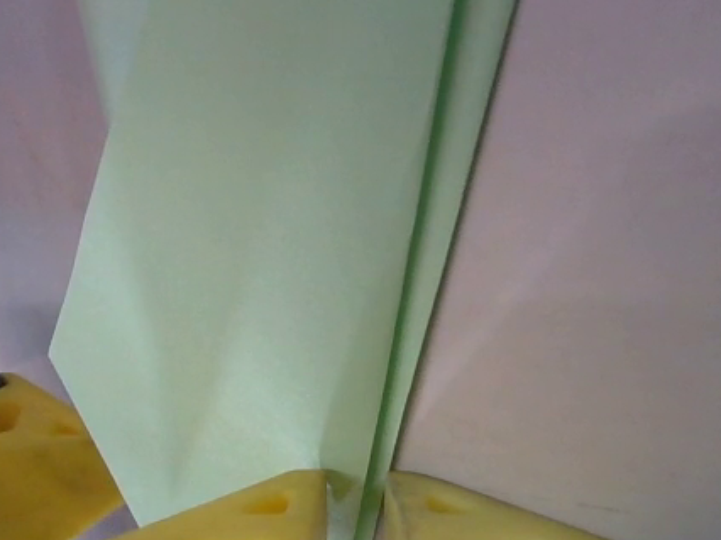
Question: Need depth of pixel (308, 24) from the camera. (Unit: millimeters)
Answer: 73 mm

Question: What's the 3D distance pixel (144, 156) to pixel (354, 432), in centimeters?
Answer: 5.5 cm

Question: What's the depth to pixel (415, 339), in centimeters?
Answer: 7.7 cm

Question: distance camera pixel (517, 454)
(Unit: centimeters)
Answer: 7.3 cm

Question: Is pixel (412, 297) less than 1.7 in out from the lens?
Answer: No

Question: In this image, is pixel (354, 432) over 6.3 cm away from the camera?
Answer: Yes

